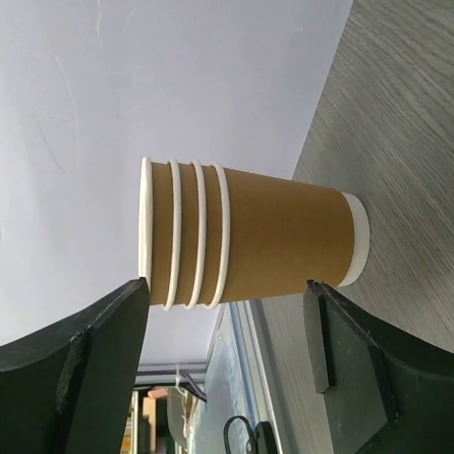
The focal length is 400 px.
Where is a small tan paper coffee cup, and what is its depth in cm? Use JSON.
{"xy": [228, 234], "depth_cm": 19.6}
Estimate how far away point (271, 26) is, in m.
0.336
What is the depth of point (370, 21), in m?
0.242
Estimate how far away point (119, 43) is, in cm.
32.9
